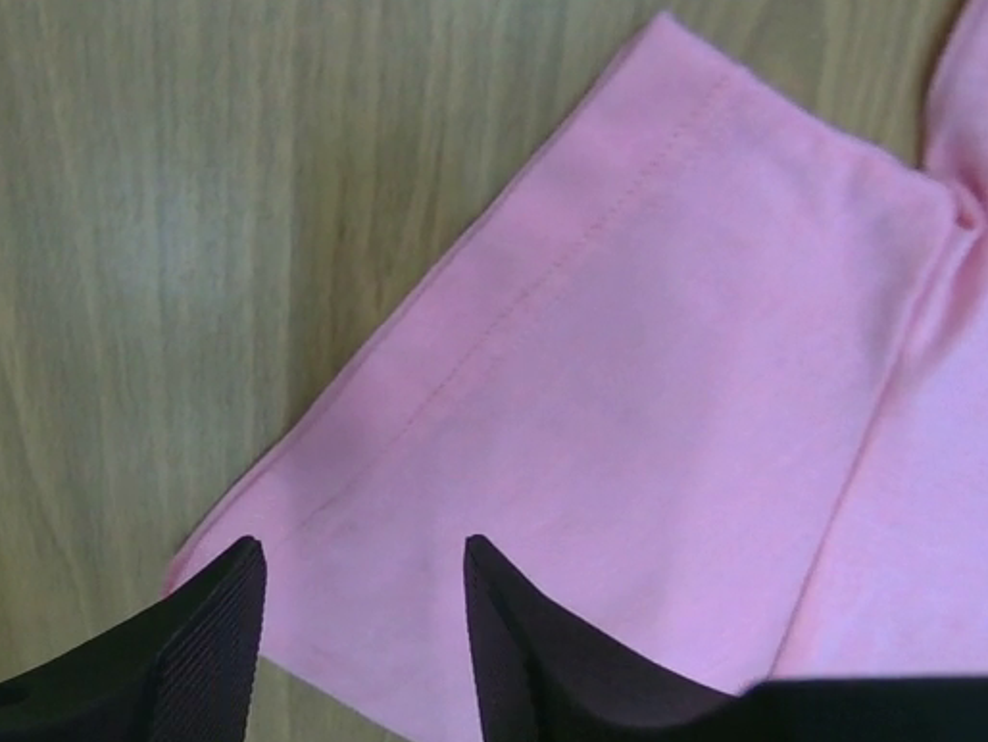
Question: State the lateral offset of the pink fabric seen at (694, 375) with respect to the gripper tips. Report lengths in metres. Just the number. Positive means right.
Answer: 0.075

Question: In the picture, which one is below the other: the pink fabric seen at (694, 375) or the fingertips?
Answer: the fingertips

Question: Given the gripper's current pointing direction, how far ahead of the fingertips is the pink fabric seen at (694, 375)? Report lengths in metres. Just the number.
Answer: 0.043

